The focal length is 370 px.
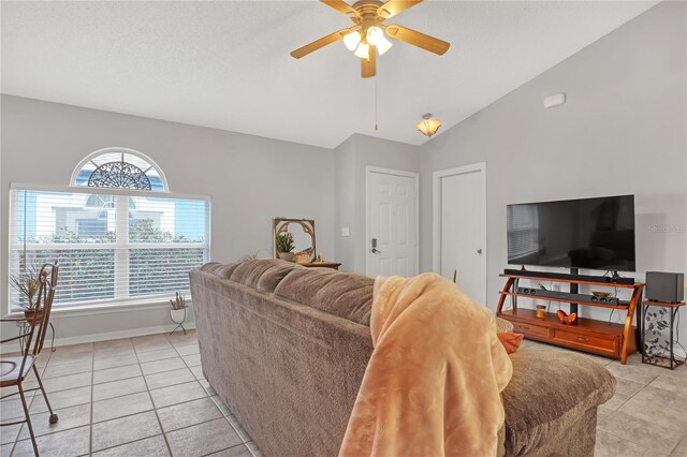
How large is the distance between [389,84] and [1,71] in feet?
11.5

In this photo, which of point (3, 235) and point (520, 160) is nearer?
point (3, 235)

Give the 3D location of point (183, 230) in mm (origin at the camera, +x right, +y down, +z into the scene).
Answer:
(-1884, 19, 4305)

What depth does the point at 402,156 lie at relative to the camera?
5438 millimetres

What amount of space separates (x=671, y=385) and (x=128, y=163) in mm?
5251

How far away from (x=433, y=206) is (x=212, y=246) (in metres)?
3.13

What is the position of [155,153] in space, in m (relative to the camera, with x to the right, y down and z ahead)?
(-2.11, -0.83, 4.10)

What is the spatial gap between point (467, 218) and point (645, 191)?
198 centimetres

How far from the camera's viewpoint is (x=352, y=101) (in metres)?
4.25

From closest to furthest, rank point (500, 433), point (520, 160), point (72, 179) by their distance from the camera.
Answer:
point (500, 433), point (72, 179), point (520, 160)

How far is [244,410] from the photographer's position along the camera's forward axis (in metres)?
1.95

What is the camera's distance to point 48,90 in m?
3.41

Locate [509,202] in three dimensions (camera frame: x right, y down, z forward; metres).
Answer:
(2.03, -0.32, 4.50)

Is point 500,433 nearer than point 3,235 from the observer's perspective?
Yes

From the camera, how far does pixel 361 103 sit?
170 inches

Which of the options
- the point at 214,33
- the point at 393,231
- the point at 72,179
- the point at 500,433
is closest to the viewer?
the point at 500,433

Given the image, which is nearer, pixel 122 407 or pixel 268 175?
pixel 122 407

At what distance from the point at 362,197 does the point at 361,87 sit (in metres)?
1.50

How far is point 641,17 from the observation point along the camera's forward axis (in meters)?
3.41

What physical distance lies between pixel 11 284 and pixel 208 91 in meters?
2.62

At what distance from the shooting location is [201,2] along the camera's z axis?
8.63ft

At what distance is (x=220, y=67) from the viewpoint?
335 cm

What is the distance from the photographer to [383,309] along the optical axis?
3.02 feet
